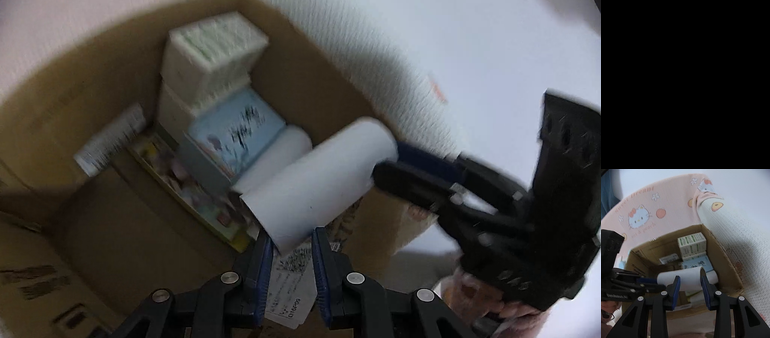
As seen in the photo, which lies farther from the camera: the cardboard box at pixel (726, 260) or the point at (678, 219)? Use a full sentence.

Between the cardboard box at pixel (726, 260) and the point at (678, 219), the object deeper in the scene is the point at (678, 219).

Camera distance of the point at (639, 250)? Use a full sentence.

From where the picture was taken, the point at (639, 250) is about 0.267 m away.

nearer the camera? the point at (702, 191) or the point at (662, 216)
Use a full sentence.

Comparing the point at (702, 191) and the point at (662, 216), the smaller distance from the camera belongs to the point at (702, 191).

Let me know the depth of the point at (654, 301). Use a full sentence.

The z-distance from the camera to the point at (654, 301) is 0.060 m.

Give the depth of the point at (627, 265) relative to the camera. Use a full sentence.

The range from the camera to the point at (627, 265) is 0.215 m.

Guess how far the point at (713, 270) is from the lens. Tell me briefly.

The depth of the point at (713, 270) is 0.235 m.

